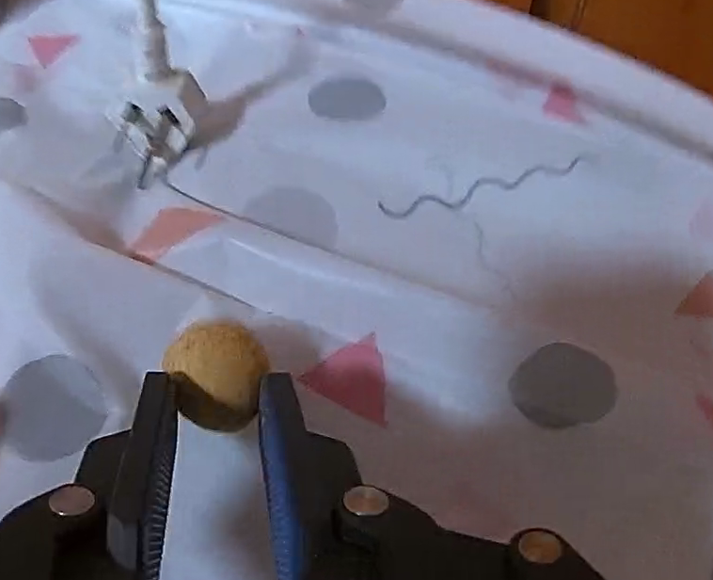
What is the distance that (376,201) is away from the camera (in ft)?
0.637

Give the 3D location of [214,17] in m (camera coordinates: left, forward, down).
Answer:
(0.062, 0.243, -0.127)

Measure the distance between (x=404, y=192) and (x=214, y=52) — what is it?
4.33 inches

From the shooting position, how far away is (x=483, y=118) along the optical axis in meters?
0.220

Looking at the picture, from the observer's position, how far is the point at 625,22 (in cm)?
22.9

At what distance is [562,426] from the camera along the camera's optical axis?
15.8 centimetres

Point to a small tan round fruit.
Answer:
(214, 372)

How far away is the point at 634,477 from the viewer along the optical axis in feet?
0.507

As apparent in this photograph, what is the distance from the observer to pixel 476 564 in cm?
7.6

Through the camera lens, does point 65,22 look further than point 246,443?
Yes

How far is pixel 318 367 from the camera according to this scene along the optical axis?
0.159 metres

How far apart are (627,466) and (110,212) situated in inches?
7.17

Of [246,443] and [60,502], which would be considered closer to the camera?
[60,502]

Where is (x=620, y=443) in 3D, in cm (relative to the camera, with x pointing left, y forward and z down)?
(-8.2, 15.9, 4.6)

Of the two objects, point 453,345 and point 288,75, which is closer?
point 453,345

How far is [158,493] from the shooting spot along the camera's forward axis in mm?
86

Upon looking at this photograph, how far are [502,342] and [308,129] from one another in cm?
10.9

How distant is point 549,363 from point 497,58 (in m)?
0.136
